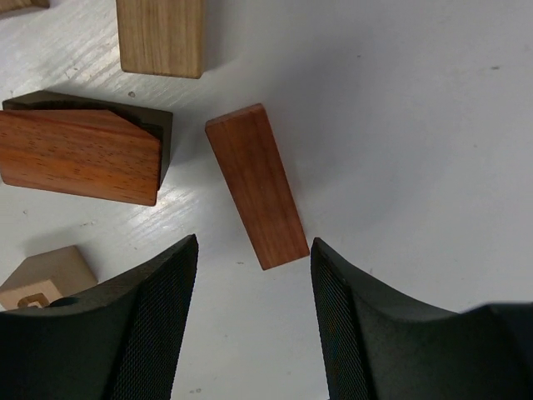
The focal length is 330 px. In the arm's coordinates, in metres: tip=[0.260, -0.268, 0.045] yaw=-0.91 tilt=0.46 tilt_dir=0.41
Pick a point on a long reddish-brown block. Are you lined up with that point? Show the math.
Long reddish-brown block: at (256, 185)
Going straight down, the gripper lands at: (248, 214)
Gap right in the image: about 0.004 m
Gap up in the image: about 0.017 m
Image right, in the arm's axes = (cos(yaw), sin(yaw)) = (cos(-0.91), sin(-0.91)) = (0.614, -0.790)
Image up, in the arm's axes = (-sin(yaw), cos(yaw)) = (0.790, 0.614)
Move = gap right * image right + gap up * image up = 0.004 * (0.614, -0.790) + 0.017 * (0.790, 0.614) = (0.016, 0.007) m
Goal = tip + move = (0.260, -0.268) + (0.016, 0.007) = (0.276, -0.261) m
Distance to move = sqrt(0.016^2 + 0.007^2) = 0.017 m
Lined up (within 0.02 m)? 0.017 < 0.02, so yes
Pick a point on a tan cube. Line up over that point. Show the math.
Tan cube: at (46, 276)
Going straight down, the gripper lands at: (248, 214)
Gap right in the image: about -0.104 m
Gap up in the image: about -0.025 m
Image right, in the arm's axes = (cos(yaw), sin(yaw)) = (cos(-0.91), sin(-0.91)) = (0.614, -0.790)
Image up, in the arm's axes = (-sin(yaw), cos(yaw)) = (0.790, 0.614)
Move = gap right * image right + gap up * image up = -0.104 * (0.614, -0.790) + (-0.025) * (0.790, 0.614) = (-0.084, 0.067) m
Goal = tip + move = (0.260, -0.268) + (-0.084, 0.067) = (0.176, -0.201) m
Distance to move = sqrt((-0.084)^2 + 0.067^2) = 0.107 m
Lined up before moving (within 0.02 m)? 0.107 >= 0.02, so no
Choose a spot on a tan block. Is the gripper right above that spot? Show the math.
Tan block: at (161, 37)
Going straight down, the gripper lands at: (248, 214)
Gap right in the image: about -0.032 m
Gap up in the image: about 0.083 m
Image right, in the arm's axes = (cos(yaw), sin(yaw)) = (cos(-0.91), sin(-0.91)) = (0.614, -0.790)
Image up, in the arm's axes = (-sin(yaw), cos(yaw)) = (0.790, 0.614)
Move = gap right * image right + gap up * image up = -0.032 * (0.614, -0.790) + 0.083 * (0.790, 0.614) = (0.046, 0.076) m
Goal = tip + move = (0.260, -0.268) + (0.046, 0.076) = (0.306, -0.192) m
Distance to move = sqrt(0.046^2 + 0.076^2) = 0.089 m
Lined up (within 0.02 m)? 0.089 >= 0.02, so no
